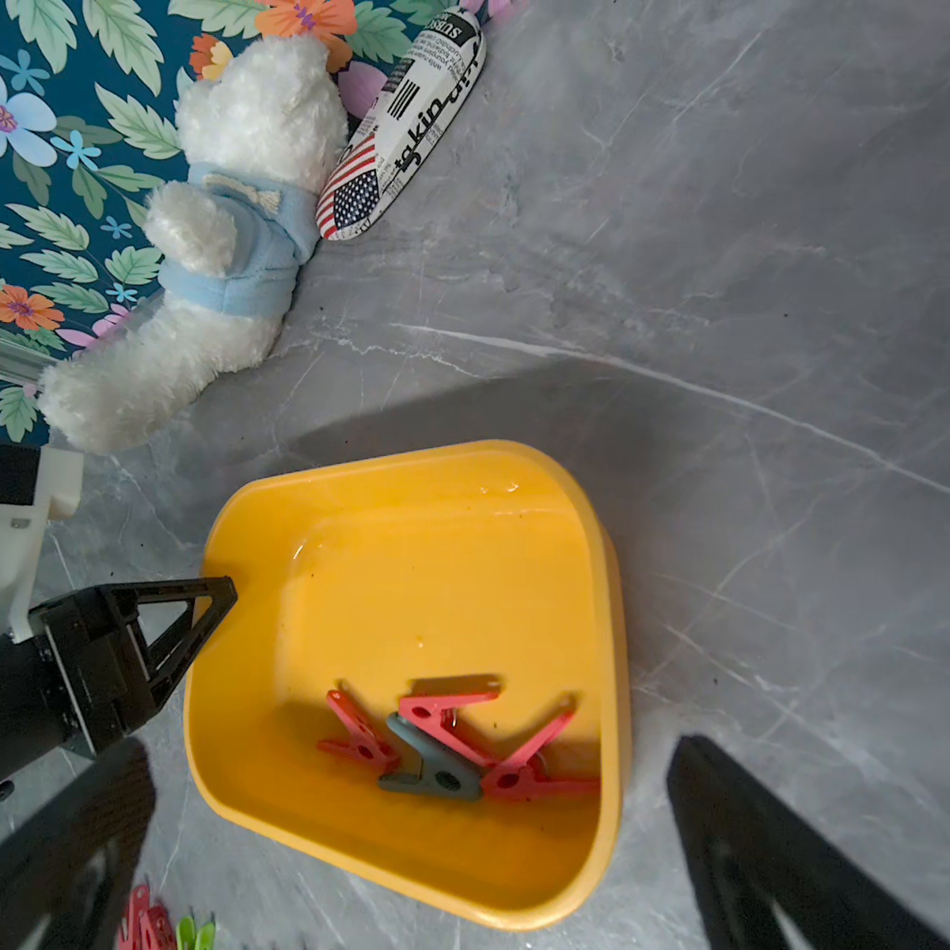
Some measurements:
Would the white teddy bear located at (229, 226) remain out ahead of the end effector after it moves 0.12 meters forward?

yes

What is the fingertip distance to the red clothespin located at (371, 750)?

21.5 centimeters

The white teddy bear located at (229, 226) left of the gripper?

yes

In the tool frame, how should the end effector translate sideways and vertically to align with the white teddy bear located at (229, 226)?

left 10.6 centimeters, then up 6.4 centimeters

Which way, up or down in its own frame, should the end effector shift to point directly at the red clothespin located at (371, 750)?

down

